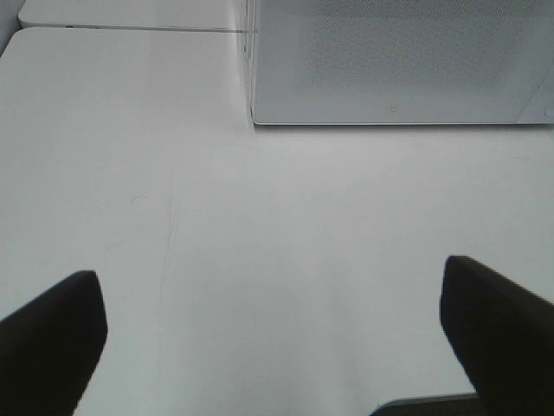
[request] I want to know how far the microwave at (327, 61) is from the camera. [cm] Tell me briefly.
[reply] About 48.5 centimetres from the camera.
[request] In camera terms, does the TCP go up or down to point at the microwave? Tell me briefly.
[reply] Move the hand up.
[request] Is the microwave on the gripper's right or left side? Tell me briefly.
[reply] My answer: right.
